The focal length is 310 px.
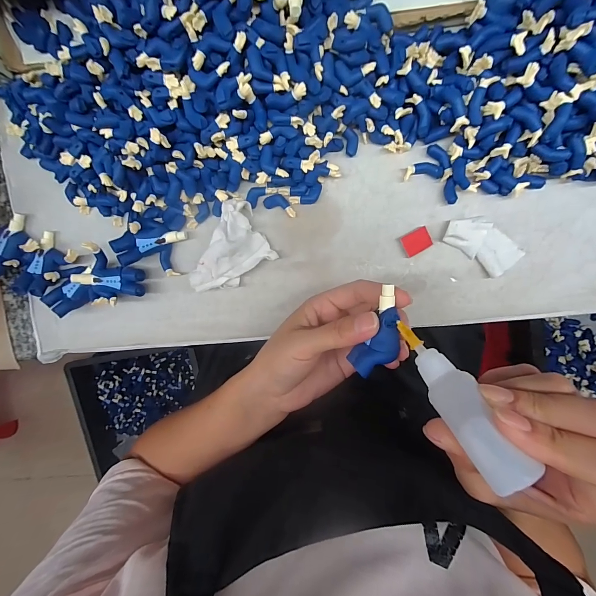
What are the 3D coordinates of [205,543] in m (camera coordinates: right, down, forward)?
(-0.055, 0.147, 0.184)

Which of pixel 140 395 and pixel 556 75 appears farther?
pixel 140 395

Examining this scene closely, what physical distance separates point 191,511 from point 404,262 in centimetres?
24.6

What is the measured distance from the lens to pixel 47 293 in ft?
0.876

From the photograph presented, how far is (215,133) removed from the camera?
8.90 inches

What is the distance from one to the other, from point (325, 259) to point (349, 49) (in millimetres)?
144

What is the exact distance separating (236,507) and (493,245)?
271 mm

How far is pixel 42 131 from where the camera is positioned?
252mm

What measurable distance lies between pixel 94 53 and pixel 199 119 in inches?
3.22

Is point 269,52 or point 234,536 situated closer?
point 234,536

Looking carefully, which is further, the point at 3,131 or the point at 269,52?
the point at 3,131

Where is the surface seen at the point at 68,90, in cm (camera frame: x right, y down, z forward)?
(-16.5, -14.9, 22.8)

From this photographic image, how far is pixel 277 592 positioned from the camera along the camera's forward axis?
0.175m

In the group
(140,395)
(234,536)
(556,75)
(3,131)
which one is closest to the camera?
(234,536)

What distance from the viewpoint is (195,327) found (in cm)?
28.0

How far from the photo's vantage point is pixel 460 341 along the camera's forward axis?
0.362 meters

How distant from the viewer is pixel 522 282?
0.842ft

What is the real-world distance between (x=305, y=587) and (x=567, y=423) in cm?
16.6

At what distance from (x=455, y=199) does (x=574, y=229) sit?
0.323 feet

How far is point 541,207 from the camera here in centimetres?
25.2

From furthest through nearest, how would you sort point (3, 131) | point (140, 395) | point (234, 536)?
point (140, 395), point (3, 131), point (234, 536)

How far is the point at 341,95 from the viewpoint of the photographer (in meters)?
0.229

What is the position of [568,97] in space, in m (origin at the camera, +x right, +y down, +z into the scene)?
(0.177, -0.131, 0.209)
